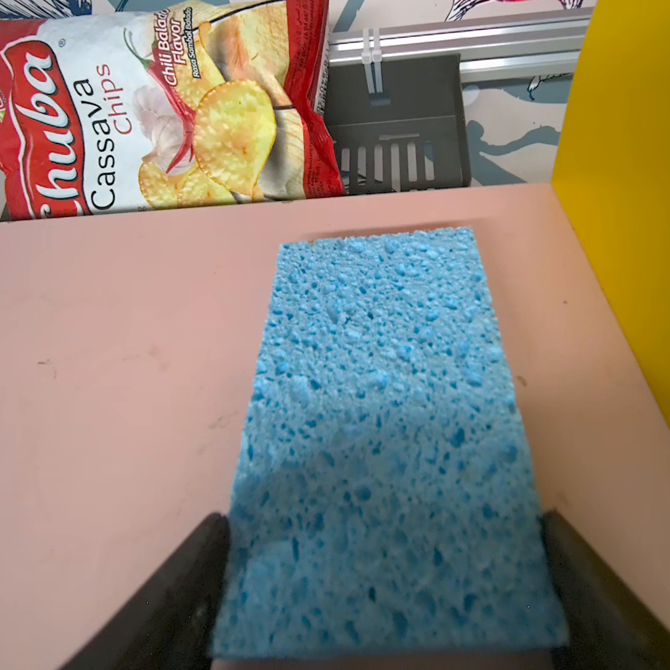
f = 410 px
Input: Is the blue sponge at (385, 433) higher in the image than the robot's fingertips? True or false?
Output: true
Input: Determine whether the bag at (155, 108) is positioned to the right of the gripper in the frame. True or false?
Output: false
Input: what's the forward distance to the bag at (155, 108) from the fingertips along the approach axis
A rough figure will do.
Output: approximately 0.25 m
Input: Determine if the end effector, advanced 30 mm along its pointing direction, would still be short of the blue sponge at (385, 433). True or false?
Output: false
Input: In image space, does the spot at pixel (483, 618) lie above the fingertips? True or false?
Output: false
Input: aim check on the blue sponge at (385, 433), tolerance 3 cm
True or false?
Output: true
